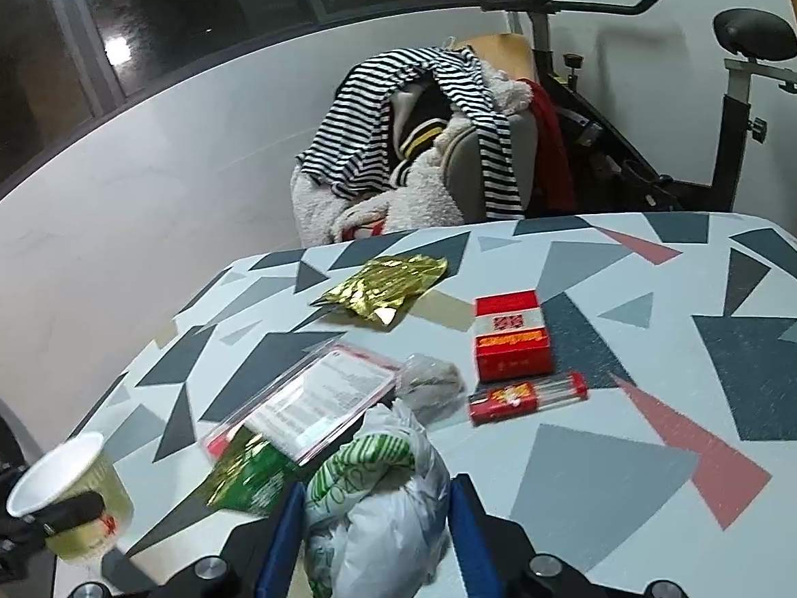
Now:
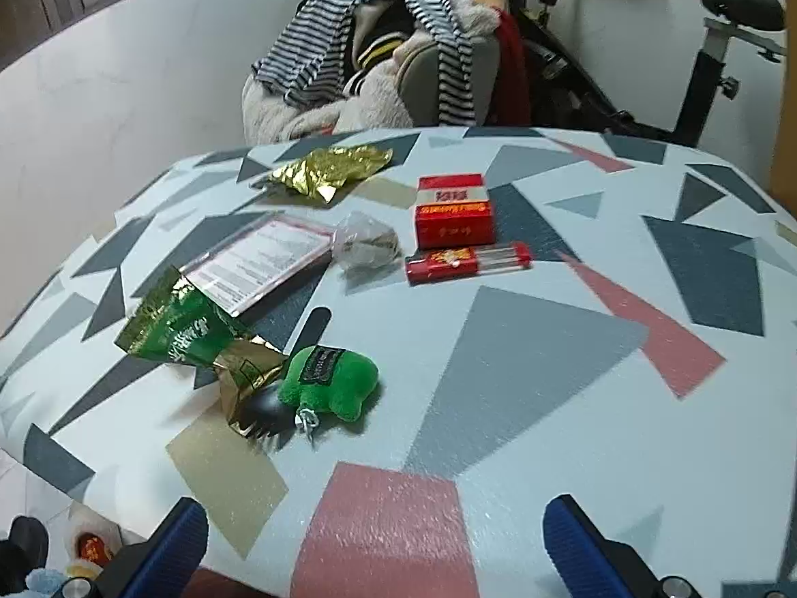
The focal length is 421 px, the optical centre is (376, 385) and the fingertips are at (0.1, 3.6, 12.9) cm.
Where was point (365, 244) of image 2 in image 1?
[428, 385]
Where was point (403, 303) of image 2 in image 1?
[467, 446]
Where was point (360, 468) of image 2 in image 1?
out of view
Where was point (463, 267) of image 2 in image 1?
[523, 405]
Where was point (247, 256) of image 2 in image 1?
[314, 391]
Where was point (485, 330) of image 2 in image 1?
[546, 474]
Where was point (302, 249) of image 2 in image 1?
[367, 385]
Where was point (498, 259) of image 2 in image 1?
[557, 393]
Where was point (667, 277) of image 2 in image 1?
[718, 390]
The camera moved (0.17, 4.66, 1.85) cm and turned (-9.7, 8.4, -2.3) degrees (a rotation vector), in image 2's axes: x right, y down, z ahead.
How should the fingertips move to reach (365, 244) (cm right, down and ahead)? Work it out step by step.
In image 1: (428, 385)
Lens distortion: too large to triangulate
Estimated depth ≈ 27.2 cm
Right of the camera ≈ -0.8 cm
Down from the camera ≈ -9.5 cm
From the fingertips = (right, down, depth) − fingertips = (-0.8, -9.5, 27.2) − (0.1, 3.6, 12.9) = (-0.9, -13.1, 14.3) cm
Would closing now pinch that exact spot? no
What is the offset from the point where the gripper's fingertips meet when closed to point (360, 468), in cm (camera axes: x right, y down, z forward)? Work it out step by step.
In image 1: out of view, so can't triangulate
Estimated depth ≈ 19.0 cm
Right of the camera = (x − centre x) × depth / focal length = (360 − 376) × 19.0 / 421 = -0.7 cm
Down from the camera = (y − centre y) × depth / focal length = (468 − 385) × 19.0 / 421 = 3.7 cm
From the fingertips = (right, down, depth) − fingertips = (-0.7, 3.7, 19.0) − (0.1, 3.6, 12.9) = (-0.8, 0.1, 6.1) cm
Would closing now pinch that exact spot? no
